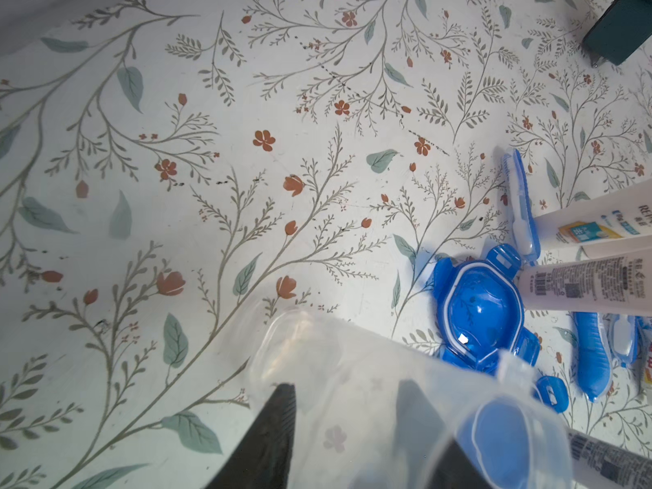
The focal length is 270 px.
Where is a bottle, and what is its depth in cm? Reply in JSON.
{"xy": [640, 204], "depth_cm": 19.1}
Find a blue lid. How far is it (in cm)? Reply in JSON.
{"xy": [475, 292], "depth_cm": 23.1}
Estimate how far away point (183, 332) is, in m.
0.173
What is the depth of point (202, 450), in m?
0.165
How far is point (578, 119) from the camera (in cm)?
32.7
